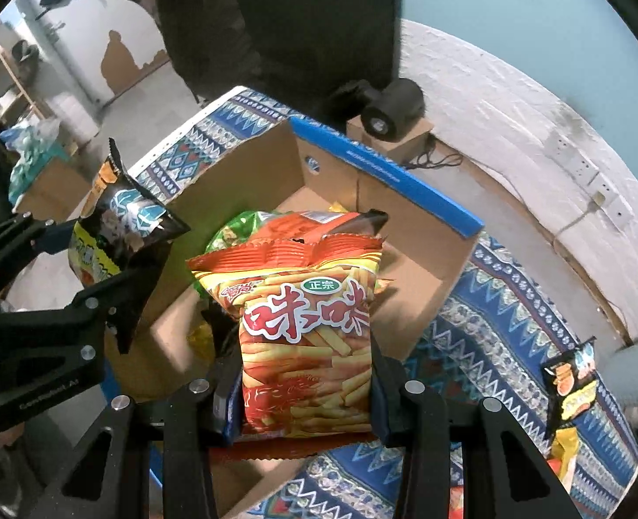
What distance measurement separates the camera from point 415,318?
0.852 ft

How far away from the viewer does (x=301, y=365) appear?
7.7 cm

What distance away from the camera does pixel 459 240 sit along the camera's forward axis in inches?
8.26

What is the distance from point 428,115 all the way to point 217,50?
665 millimetres

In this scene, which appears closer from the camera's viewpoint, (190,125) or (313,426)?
(313,426)

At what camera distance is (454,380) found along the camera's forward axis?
221 mm

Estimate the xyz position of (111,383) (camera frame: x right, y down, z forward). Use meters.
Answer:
(-0.167, 0.099, 0.153)

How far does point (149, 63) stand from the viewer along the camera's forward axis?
1455 mm

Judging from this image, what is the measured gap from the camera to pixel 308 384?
7.7cm

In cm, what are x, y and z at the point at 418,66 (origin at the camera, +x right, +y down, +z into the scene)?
(30.8, -58.6, 62.7)

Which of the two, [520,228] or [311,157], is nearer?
[311,157]

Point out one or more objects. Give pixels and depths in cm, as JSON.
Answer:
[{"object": "black lamp", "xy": [393, 109], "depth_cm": 64.0}]

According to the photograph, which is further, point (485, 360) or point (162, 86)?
point (162, 86)

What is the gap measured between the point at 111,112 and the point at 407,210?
2.22m

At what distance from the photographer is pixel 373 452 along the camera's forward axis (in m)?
0.20

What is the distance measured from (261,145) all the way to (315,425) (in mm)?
260

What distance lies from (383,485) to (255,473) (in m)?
0.13

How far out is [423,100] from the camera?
71.4 cm
